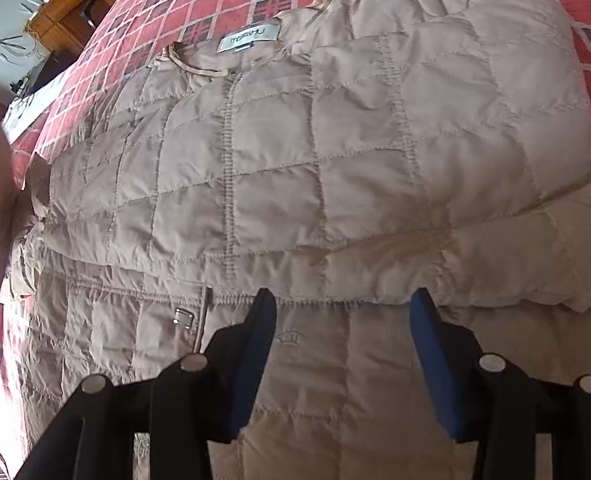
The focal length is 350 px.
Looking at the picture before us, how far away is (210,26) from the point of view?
1.039 ft

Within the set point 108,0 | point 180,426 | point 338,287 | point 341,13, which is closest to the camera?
point 180,426

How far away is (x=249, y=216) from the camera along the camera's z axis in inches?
7.46

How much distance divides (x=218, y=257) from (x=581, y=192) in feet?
0.623

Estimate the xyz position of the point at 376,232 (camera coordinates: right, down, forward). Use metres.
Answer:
(0.040, -0.004, 0.169)

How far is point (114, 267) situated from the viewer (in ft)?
0.795

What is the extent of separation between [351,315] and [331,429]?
0.190 ft

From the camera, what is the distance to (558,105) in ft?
0.438

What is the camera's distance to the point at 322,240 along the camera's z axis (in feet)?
0.589

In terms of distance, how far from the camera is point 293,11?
26.2 cm

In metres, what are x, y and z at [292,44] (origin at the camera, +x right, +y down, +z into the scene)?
(-0.006, -0.153, 0.244)

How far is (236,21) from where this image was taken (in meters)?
0.301

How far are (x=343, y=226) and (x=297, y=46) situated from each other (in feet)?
0.511

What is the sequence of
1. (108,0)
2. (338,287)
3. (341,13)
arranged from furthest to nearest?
(108,0)
(341,13)
(338,287)

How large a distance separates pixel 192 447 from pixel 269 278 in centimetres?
12.3

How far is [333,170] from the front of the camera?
18.7 centimetres

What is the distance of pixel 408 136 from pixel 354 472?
175 mm

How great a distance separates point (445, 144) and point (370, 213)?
2.14 inches

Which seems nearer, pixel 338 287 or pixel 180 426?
pixel 180 426

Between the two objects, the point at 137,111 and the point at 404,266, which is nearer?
the point at 404,266

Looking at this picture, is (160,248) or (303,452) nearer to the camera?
(303,452)

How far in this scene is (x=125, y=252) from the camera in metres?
0.218

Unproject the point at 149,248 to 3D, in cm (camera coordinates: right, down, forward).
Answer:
(-9.3, 0.7, 20.9)
